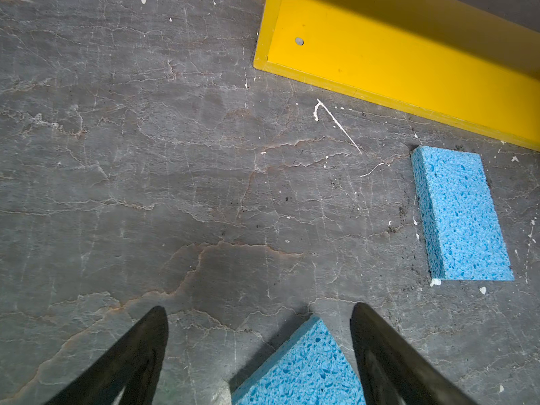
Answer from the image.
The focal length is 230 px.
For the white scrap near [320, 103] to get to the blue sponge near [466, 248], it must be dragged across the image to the right.
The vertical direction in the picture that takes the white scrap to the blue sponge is down.
